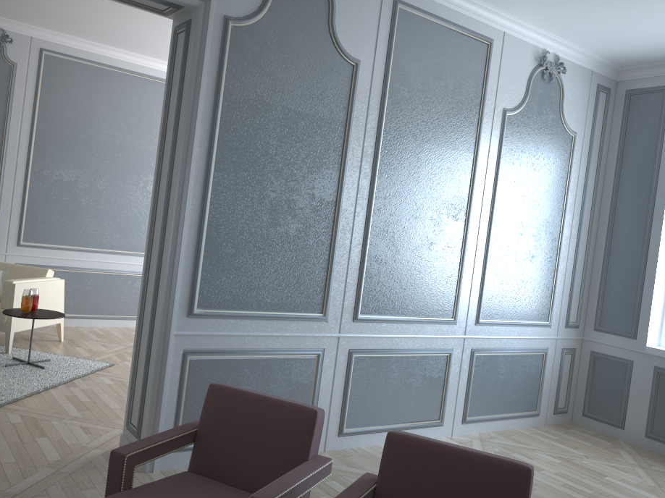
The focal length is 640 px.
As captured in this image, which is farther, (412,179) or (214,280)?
(412,179)

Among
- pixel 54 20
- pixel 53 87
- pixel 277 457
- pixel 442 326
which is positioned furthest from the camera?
pixel 53 87

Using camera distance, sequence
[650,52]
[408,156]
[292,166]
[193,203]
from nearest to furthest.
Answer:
1. [193,203]
2. [292,166]
3. [408,156]
4. [650,52]

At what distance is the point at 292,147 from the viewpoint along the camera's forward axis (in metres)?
3.31

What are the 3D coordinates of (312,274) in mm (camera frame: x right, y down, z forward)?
(-107, 138, 3459)

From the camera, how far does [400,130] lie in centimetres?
372

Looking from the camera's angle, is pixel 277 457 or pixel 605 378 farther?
pixel 605 378

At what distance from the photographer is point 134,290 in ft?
21.7

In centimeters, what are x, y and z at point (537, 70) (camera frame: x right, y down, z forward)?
(140, -121, 437)

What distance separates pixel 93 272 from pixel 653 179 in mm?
5032

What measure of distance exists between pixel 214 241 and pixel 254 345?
0.59 metres

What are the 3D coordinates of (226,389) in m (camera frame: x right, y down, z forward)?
(-0.38, 0.51, 2.31)

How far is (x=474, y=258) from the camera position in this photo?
13.8ft

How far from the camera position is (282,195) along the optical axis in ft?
10.8

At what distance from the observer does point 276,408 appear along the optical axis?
2.21 metres

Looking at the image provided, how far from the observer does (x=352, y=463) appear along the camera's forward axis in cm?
349

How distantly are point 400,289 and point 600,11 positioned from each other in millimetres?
2049

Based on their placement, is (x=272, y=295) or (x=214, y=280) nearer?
(x=214, y=280)

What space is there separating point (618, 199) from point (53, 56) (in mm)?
5076

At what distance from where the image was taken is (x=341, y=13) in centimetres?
341

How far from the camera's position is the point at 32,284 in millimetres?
5097

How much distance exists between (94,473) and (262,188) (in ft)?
5.08

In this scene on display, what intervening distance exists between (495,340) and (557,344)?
0.72 meters
